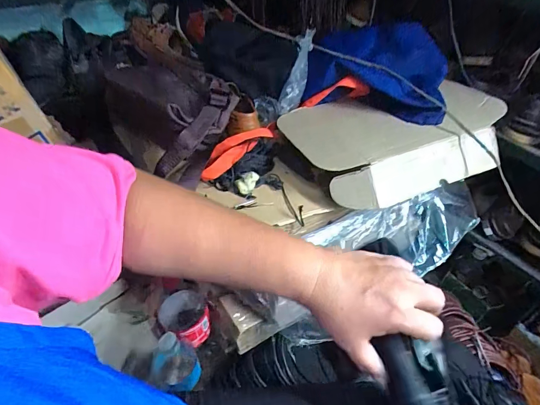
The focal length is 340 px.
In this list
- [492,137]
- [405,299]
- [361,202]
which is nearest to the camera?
[405,299]

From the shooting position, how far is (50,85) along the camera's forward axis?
825 millimetres

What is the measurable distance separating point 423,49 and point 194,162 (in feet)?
1.591

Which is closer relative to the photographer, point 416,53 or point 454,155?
point 454,155

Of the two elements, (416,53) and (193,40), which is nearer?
(416,53)

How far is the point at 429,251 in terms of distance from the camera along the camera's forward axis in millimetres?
655

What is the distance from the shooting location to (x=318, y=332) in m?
0.595

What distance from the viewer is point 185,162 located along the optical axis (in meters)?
0.594

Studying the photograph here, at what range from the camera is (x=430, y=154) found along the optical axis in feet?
1.778

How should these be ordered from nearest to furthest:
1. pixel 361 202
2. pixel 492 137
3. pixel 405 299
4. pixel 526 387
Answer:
pixel 405 299
pixel 361 202
pixel 492 137
pixel 526 387

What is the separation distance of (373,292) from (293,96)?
41.7 centimetres

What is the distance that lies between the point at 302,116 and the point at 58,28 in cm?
73.4

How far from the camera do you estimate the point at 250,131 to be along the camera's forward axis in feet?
1.905

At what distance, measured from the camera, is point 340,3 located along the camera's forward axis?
801mm

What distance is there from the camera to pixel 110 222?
0.279 m

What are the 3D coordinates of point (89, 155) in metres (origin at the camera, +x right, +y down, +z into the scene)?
(-0.150, -0.039, 0.286)

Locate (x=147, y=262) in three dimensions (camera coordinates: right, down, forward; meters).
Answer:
(-0.109, 0.054, 0.305)

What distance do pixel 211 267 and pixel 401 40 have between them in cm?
59.5

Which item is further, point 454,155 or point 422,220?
point 422,220

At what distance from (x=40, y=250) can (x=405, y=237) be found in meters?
0.566

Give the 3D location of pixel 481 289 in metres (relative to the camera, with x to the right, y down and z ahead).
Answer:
(0.509, 0.208, 0.829)

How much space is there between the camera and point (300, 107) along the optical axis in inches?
24.78

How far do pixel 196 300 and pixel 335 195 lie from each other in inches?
14.48
